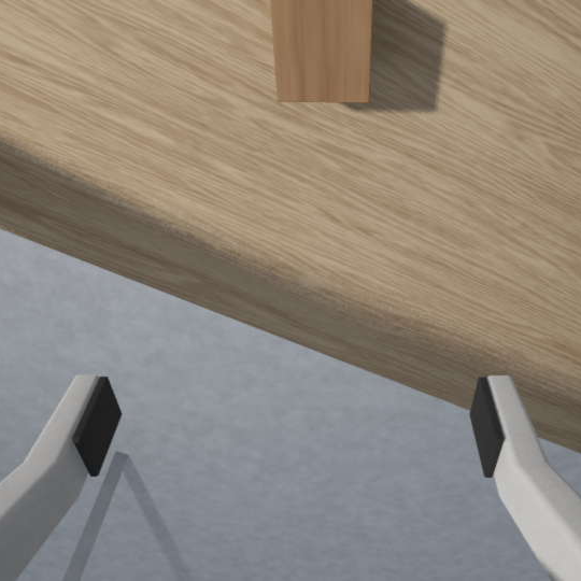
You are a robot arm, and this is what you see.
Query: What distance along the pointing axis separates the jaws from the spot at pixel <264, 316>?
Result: 11.1 in
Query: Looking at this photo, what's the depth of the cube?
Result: 11.6 in
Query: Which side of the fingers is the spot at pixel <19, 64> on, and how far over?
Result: left: 7.8 in
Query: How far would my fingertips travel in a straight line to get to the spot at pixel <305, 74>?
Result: 8.9 in
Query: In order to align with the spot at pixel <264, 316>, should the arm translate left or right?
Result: left
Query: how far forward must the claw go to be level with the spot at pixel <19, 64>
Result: 11.3 in
